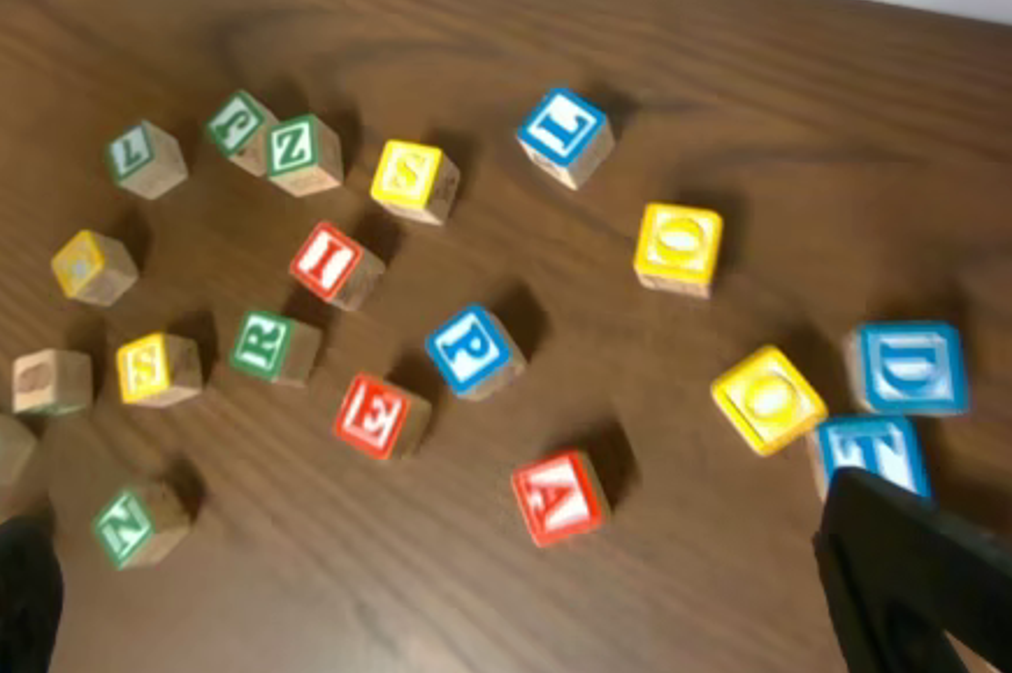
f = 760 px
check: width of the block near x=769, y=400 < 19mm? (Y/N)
N.
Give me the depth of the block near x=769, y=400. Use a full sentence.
Measured from the camera, the block near x=769, y=400 is 28cm away.
